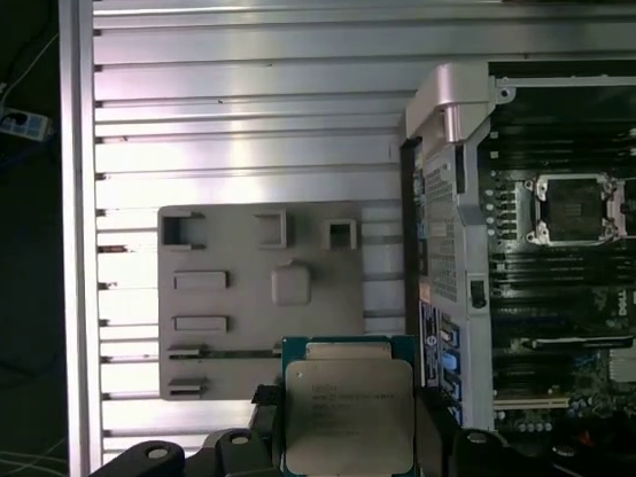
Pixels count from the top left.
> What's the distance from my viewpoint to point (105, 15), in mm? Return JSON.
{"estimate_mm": 494}
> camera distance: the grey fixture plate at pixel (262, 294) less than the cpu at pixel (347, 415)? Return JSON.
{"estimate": false}
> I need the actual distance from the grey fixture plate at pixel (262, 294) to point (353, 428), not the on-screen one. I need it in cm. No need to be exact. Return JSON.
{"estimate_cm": 35}
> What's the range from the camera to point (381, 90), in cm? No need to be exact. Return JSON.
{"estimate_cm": 49}
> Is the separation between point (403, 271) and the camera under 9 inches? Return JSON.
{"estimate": false}
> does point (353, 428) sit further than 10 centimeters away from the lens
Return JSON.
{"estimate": true}
